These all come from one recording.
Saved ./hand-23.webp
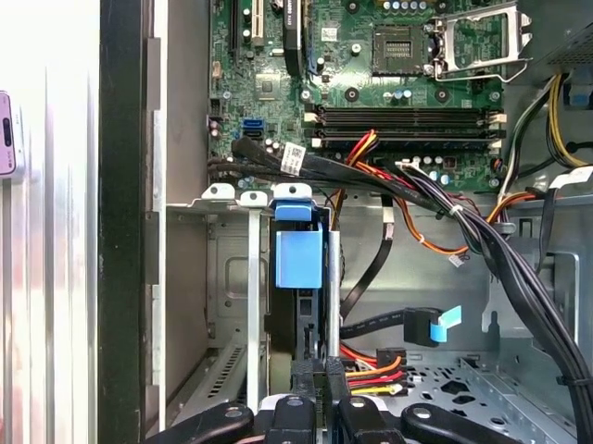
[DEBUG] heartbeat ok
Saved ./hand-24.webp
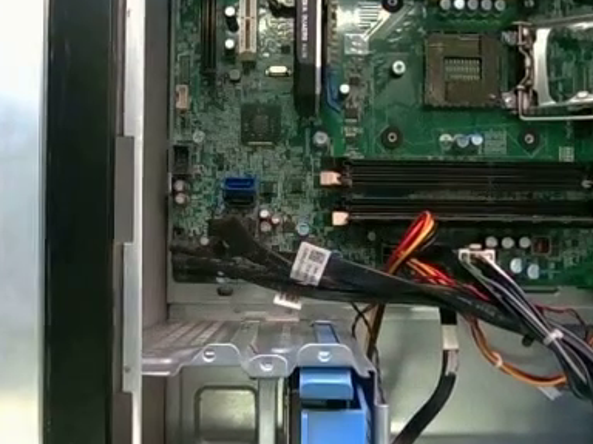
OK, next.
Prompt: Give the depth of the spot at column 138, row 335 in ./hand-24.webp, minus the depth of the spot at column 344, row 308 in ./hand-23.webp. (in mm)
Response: -91

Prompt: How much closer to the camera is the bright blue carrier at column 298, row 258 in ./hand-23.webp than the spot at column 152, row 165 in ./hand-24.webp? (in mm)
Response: 134

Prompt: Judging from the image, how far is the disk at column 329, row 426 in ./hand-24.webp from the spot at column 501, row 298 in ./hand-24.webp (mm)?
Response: 125

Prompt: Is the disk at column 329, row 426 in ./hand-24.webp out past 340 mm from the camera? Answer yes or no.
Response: no

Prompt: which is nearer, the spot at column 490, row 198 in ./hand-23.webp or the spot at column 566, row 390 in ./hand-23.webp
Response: spot at column 566, row 390 in ./hand-23.webp

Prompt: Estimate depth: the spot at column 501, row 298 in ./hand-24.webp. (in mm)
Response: 279

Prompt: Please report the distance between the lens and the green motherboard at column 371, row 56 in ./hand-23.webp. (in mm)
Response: 306

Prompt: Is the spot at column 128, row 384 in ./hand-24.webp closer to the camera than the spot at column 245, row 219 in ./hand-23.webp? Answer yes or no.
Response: yes

